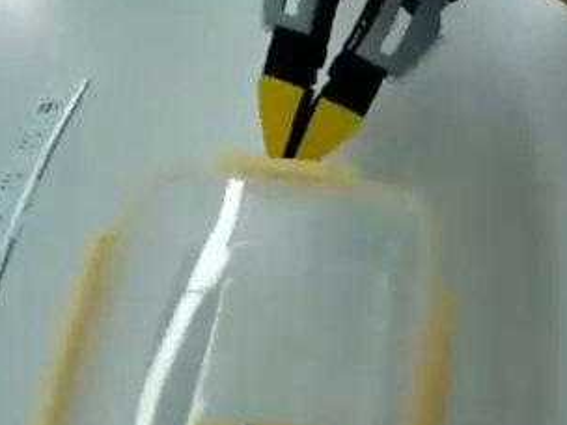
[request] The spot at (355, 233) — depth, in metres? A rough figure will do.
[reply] 0.23
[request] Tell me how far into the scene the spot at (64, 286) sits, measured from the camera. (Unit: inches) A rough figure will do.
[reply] 9
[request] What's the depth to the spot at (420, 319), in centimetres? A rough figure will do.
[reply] 21
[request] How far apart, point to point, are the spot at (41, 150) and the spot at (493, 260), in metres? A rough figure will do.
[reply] 0.36
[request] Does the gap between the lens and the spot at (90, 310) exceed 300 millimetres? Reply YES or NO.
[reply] NO.
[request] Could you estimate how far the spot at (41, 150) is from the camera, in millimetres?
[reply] 294
